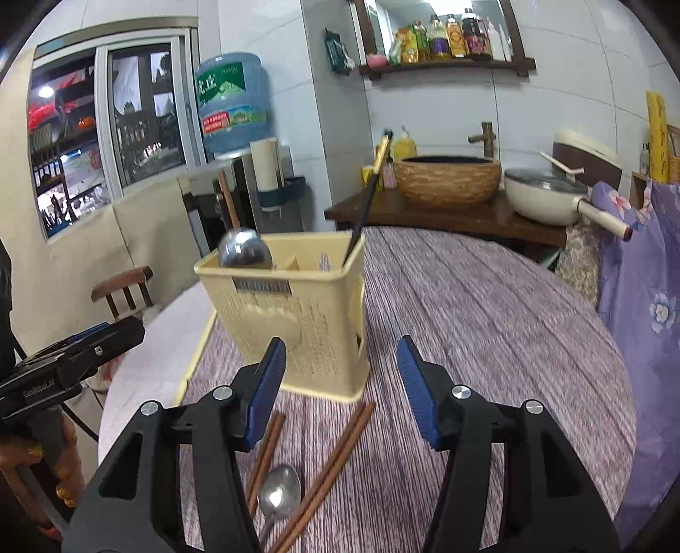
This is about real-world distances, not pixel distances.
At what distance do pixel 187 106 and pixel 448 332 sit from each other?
4.030 feet

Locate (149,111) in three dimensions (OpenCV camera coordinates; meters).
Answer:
(-0.801, -0.684, 0.707)

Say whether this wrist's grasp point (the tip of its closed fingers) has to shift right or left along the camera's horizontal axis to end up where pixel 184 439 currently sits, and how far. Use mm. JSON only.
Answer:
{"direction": "left", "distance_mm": 51}

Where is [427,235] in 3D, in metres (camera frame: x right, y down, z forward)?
(0.202, -0.093, 0.583)

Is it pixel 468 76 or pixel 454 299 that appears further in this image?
pixel 468 76

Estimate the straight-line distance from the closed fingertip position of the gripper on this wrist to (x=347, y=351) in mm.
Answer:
81

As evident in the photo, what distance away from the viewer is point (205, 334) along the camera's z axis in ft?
1.193

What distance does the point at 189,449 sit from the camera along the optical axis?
19.4cm

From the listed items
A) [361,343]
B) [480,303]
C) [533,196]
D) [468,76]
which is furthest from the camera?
[468,76]

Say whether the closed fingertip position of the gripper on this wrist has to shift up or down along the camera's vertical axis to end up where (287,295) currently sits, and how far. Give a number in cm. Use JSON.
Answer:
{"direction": "up", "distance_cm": 2.2}

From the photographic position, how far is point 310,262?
24.4cm

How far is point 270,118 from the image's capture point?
2.866ft

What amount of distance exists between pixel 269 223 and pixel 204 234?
33.7cm

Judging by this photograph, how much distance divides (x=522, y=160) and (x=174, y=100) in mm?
1487

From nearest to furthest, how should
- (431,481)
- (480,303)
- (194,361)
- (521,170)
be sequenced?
1. (431,481)
2. (194,361)
3. (480,303)
4. (521,170)

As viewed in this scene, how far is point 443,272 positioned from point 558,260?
44.0cm

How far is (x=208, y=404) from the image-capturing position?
0.222 feet

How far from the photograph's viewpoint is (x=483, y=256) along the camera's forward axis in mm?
461

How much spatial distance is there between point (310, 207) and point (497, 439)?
1008 millimetres

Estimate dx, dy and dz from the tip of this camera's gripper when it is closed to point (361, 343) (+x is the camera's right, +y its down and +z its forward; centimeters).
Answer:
(1.8, 2.8, 10.9)

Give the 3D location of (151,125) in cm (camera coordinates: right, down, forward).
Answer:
(-79.1, -62.1, 73.9)

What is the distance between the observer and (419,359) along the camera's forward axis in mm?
101

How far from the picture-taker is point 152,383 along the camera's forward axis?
275 mm

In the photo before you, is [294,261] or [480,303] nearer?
[294,261]

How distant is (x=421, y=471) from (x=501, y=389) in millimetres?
122

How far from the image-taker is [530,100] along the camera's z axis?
0.654 m

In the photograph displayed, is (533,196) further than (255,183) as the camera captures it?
No
